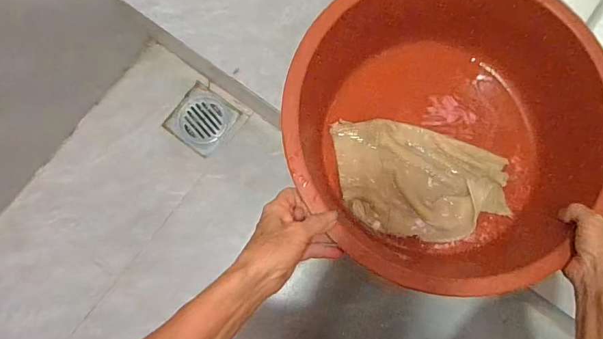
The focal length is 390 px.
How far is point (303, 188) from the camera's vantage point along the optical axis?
42.6 centimetres

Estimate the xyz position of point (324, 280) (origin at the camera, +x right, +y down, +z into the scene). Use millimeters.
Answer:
(41, 188, 654)

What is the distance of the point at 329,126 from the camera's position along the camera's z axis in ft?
1.820

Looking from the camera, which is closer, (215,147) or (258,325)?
(258,325)

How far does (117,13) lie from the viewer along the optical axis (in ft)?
2.298

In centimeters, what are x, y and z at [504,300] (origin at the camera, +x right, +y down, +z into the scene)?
(34.1, 22.0, 62.1)

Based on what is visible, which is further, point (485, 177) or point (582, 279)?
point (485, 177)

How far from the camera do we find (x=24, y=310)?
2.225 feet

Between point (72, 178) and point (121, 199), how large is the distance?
0.301 feet

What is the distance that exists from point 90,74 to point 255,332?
20.43 inches

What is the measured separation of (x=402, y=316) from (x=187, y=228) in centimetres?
39.5

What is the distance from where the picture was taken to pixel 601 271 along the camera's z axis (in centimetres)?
35.0

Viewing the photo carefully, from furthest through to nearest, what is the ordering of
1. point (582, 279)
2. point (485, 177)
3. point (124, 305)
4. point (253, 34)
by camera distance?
point (124, 305)
point (253, 34)
point (485, 177)
point (582, 279)

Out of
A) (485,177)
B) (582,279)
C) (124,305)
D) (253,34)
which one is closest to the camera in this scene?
(582,279)

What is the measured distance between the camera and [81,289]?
2.254ft

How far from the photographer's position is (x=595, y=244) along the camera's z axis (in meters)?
0.367

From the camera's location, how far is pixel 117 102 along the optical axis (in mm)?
747

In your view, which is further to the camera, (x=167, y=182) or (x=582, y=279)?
(x=167, y=182)

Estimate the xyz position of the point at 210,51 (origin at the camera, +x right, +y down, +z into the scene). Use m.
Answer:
(-0.133, -0.176, 0.606)

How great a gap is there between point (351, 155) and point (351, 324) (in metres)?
0.293

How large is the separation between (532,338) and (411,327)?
19.6 centimetres

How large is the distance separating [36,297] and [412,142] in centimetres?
65.5

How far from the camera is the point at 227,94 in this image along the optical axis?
2.415ft
